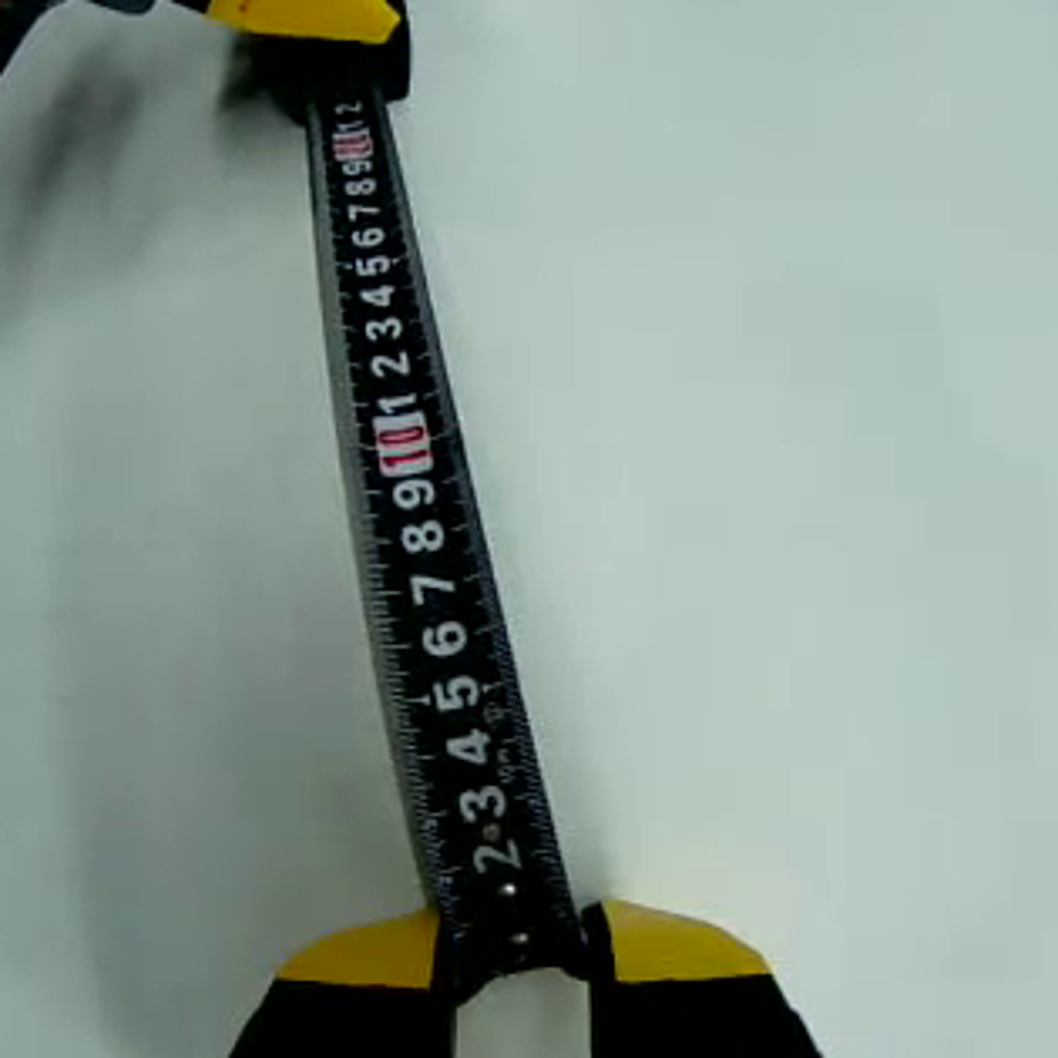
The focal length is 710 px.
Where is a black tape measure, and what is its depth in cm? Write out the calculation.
Position in the image: (458, 720)
Edge pixels: (362, 552), (480, 524)
Apparent span = sqrt((480 - 362)^2 + (552 - 524)^2) = 121 px
True span: about 2.1 cm
Depth = focal length * true span / apparent span = 710 * 2.1 / 121 = 12.3 cm
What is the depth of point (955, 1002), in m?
0.117
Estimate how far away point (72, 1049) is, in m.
0.118
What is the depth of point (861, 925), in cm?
12.4
